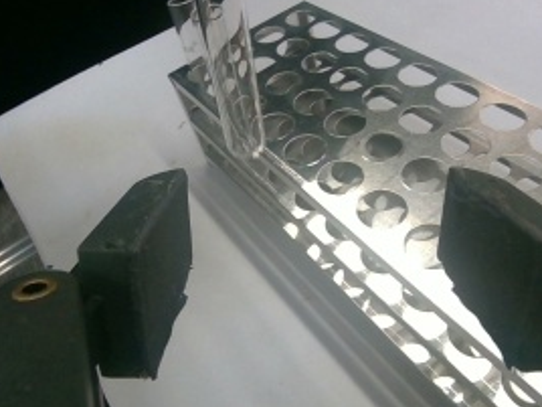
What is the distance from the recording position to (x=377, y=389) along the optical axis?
0.191m

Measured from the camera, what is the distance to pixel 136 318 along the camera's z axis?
0.073 meters

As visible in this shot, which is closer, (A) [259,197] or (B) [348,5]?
(A) [259,197]

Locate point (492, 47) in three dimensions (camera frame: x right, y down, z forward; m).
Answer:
(0.172, -0.121, 0.334)

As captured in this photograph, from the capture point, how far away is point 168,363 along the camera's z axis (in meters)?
0.219

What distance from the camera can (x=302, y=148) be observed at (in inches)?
7.59

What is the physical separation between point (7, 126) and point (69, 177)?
0.373 feet

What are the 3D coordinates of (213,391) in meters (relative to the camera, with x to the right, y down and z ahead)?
(-0.027, 0.088, 0.205)

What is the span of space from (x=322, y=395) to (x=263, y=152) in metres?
0.111

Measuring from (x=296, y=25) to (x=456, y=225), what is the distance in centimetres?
20.6

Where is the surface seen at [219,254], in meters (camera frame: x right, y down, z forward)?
(-0.030, 0.029, 0.256)

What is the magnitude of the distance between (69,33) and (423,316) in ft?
3.500

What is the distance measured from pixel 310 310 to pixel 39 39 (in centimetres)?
101.7

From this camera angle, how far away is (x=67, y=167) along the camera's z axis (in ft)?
1.108

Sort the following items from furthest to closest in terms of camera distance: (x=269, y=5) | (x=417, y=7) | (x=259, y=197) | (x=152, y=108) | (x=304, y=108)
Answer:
(x=269, y=5) > (x=417, y=7) > (x=152, y=108) > (x=259, y=197) > (x=304, y=108)

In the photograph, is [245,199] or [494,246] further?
[245,199]

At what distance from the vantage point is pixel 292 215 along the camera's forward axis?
0.213 metres

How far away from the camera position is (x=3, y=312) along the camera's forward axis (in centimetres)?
6.4

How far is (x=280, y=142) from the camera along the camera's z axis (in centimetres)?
19.8

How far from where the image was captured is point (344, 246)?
188 millimetres

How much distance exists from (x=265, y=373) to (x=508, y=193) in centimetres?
15.5

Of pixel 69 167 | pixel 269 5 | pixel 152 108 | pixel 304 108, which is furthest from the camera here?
pixel 269 5

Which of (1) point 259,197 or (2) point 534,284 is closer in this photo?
(2) point 534,284
